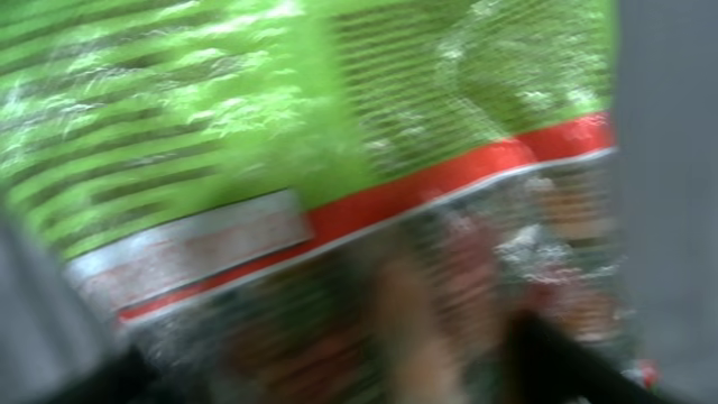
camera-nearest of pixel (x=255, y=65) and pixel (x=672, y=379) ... pixel (x=255, y=65)
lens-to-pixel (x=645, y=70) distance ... 13 centimetres
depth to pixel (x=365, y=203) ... 11 centimetres
